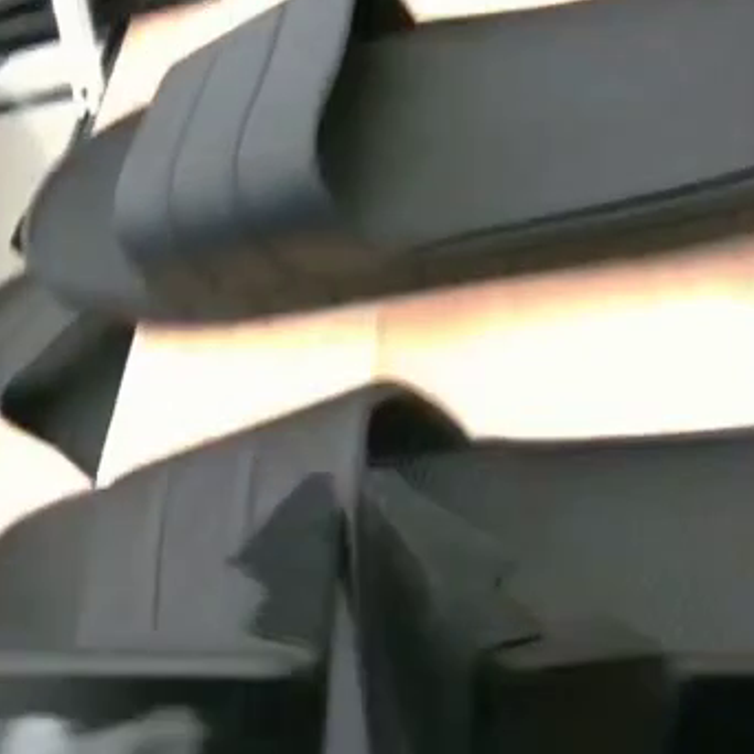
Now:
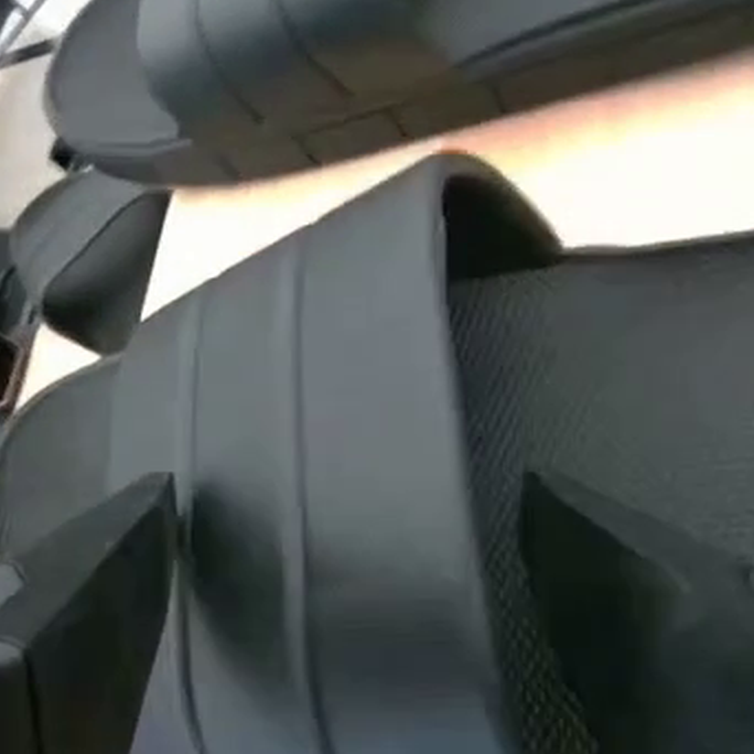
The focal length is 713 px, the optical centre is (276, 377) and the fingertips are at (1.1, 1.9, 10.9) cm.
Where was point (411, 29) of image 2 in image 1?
[347, 228]
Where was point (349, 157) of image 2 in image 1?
[292, 312]
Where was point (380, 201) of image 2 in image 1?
[321, 419]
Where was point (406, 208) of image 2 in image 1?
[340, 433]
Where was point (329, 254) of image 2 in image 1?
[281, 455]
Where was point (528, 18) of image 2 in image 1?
[443, 224]
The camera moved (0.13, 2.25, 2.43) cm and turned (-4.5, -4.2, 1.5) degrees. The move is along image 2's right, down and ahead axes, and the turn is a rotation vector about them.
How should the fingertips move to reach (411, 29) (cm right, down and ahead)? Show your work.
Match in image 1: (347, 228)
Lens distortion: small
Corrected for the turn = (347, 228) rotated by (4.5, 4.2, -1.5) degrees = (397, 164)
Shift in y = 164 − 29 = 135 px
Pixels from centre = 164 − 377 = -213 px
Depth = (focal length × move down − pixels from centre × move ahead) ÷ shift = (713 × 2.25 − (-213) × 2.43) ÷ 135 = (1604.25 − (-517.59)) ÷ 135 = 2121.84 ÷ 135 = 15.7 cm
Right of the camera = (x − centre x) × depth ÷ focal length = (411 − 276) × 15.7 ÷ 713 = 3.0 cm
Down from the camera = (y − centre y) × depth ÷ focal length = (29 − 377) × 15.7 ÷ 713 = -7.7 cm
From the fingertips = (right, down, depth) − fingertips = (3.0, -7.7, 15.7) − (1.1, 1.9, 10.9) = (1.9, -9.6, 4.8) cm
Between the fingers? no
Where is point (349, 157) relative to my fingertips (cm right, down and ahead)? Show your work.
Match in image 1: (292, 312)
Lens distortion: small
Corrected for the turn = (292, 312) rotated by (4.5, 4.2, -1.5) degrees = (342, 253)
Shift in y = 253 − 157 = 96 px
Pixels from centre = 253 − 377 = -124 px
Depth = (focal length × move down − pixels from centre × move ahead) ÷ shift = (713 × 2.25 − (-124) × 2.43) ÷ 96 = (1604.25 − (-301.32)) ÷ 96 = 1905.57 ÷ 96 = 19.8 cm
Right of the camera = (x − centre x) × depth ÷ focal length = (349 − 276) × 19.8 ÷ 713 = 2.0 cm
Down from the camera = (y − centre y) × depth ÷ focal length = (157 − 377) × 19.8 ÷ 713 = -6.1 cm
From the fingertips = (right, down, depth) − fingertips = (2.0, -6.1, 19.8) − (1.1, 1.9, 10.9) = (0.9, -8.0, 8.9) cm
Between the fingers? no
